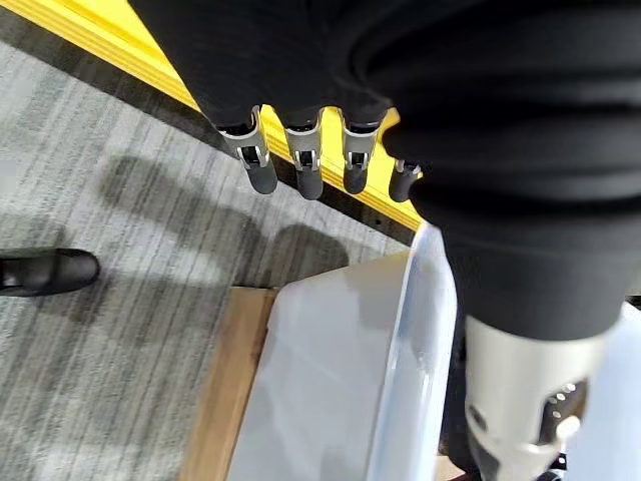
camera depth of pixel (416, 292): 0.157 metres
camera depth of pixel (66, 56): 0.472 metres
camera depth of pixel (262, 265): 0.609 metres
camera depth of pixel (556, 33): 0.038 metres
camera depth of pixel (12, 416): 0.415 metres
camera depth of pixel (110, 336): 0.477 metres
